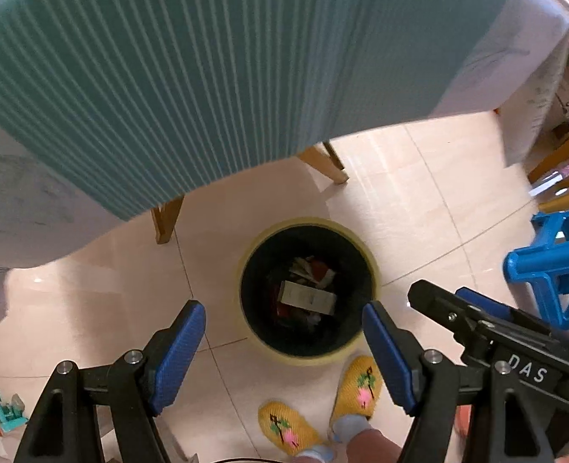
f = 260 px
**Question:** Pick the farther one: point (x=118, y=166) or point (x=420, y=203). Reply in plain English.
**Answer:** Of point (x=118, y=166) and point (x=420, y=203), the more distant from the viewpoint is point (x=420, y=203).

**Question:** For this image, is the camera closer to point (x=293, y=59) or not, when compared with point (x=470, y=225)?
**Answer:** Yes.

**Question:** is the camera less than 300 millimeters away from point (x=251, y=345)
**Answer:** No.

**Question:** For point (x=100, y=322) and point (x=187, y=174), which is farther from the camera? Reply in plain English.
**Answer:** Between point (x=100, y=322) and point (x=187, y=174), the more distant from the lens is point (x=100, y=322).

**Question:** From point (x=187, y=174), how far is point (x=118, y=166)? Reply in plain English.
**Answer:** The segment joining point (x=187, y=174) and point (x=118, y=166) has a length of 34 millimeters.

